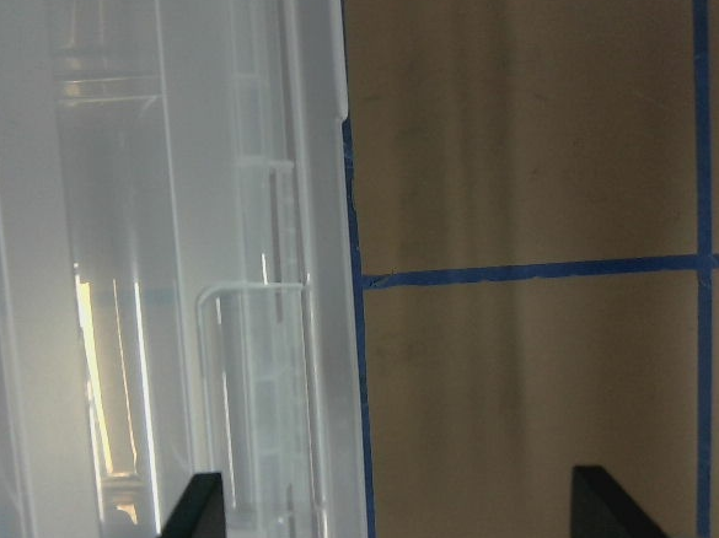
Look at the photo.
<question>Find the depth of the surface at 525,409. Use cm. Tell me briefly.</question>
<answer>I'd say 39.6cm.</answer>
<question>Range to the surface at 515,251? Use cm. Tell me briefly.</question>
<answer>Close to 38.6cm.</answer>
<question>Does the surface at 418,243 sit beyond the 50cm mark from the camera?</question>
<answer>Nope</answer>
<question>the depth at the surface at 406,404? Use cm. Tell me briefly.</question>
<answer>Somewhere near 39.3cm.</answer>
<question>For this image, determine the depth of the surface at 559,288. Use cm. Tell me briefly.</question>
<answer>Approximately 38.9cm.</answer>
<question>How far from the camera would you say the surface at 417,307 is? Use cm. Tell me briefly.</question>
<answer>Looks like 38.7cm.</answer>
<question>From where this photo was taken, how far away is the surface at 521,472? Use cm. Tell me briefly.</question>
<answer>About 40.0cm.</answer>
